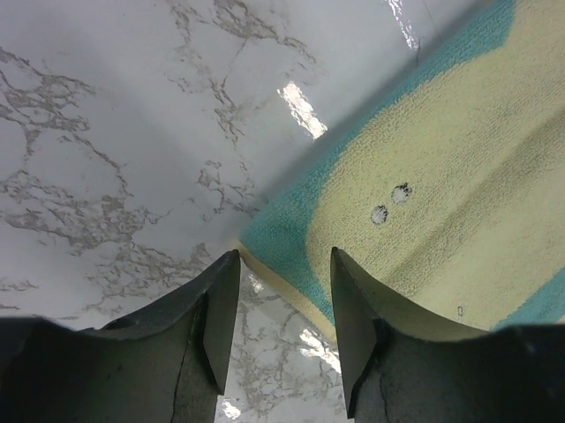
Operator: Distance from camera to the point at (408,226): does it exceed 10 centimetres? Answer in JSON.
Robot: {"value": true}
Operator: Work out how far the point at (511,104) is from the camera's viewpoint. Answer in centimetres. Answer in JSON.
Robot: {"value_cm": 16.7}
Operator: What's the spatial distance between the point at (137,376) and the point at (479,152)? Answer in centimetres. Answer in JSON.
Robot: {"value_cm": 17.6}
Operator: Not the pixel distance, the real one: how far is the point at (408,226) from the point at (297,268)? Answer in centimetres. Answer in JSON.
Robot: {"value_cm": 5.9}
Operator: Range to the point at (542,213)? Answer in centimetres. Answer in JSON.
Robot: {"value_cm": 20.1}
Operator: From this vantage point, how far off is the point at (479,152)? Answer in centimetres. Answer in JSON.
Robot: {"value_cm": 17.1}
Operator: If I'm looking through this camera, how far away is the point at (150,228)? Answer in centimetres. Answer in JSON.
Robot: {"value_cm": 14.6}
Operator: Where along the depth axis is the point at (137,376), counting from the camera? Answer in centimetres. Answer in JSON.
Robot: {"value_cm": 5.3}
